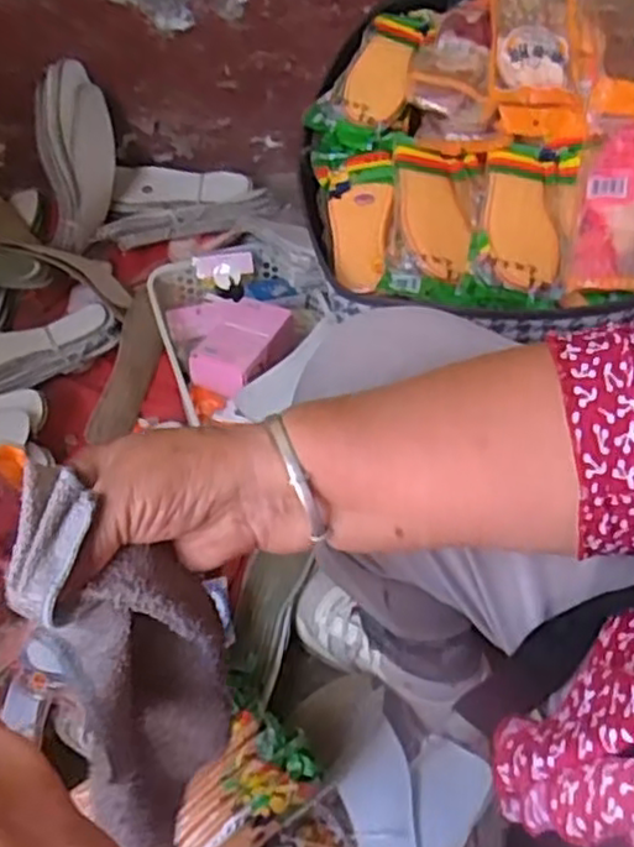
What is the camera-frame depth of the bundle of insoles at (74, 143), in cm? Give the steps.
Edge pixels: (55, 62), (86, 247)
Physical size across the line of sight ≈ 24.2 cm
Apparent size = √((86 − 55)² + (247 − 62)²) = 188 px
Focal length ≈ 810 px
Distance = focal length × physical size / apparent size = 810 × 24.2 / 188 = 104.3 cm
